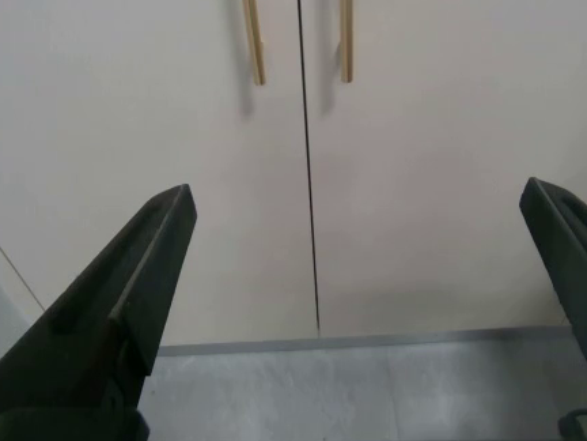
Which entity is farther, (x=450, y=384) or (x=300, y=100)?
(x=450, y=384)

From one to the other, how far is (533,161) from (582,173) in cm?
6.5

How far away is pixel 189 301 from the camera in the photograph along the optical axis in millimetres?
589

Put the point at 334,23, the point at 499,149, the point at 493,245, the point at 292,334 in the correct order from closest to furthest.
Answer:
the point at 334,23
the point at 499,149
the point at 493,245
the point at 292,334

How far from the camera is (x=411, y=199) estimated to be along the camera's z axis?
1.553 ft

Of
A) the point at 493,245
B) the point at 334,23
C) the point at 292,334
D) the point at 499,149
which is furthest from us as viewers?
the point at 292,334

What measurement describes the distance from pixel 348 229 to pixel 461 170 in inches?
5.46

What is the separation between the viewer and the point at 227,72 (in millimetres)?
381

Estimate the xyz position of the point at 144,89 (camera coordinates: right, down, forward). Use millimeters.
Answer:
(-129, -114, 392)

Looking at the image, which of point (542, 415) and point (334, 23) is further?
point (542, 415)

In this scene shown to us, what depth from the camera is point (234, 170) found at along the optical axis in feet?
1.47

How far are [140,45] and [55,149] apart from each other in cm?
14.4

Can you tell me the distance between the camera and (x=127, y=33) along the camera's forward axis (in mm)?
361

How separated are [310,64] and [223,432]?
55.5 cm

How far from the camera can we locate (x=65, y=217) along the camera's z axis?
49.2cm

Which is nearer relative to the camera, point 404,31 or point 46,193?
point 404,31

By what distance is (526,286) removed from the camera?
576mm

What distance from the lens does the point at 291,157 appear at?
1.435 ft

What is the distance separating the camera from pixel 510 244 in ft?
1.71

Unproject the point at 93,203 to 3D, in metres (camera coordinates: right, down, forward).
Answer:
(-0.210, -0.018, 0.479)

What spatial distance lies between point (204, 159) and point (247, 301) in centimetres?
22.5

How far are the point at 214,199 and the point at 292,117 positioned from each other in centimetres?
12.7

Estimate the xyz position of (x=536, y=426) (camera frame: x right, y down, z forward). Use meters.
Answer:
(0.367, 0.313, 0.642)
